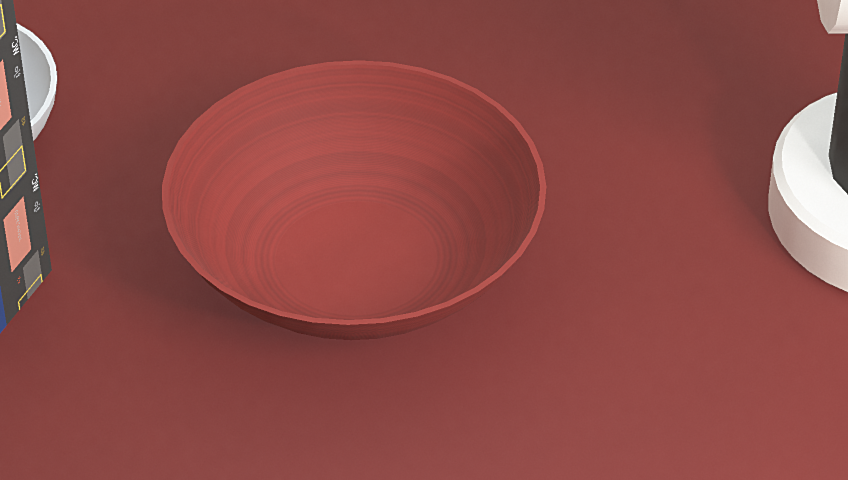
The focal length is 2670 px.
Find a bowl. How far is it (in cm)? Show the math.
Pixel: (354, 197)
Edges: (162, 200), (544, 200)
Size in pixels = 544 - 162 = 382 px
Physical size ~ 18.2 cm
Distance from the camera = focal length * physical size / size in pixels = 2670 * 18.2 / 382 = 127.2 cm
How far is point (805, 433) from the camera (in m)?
1.23
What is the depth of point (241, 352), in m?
1.27
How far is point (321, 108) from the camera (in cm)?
134.5
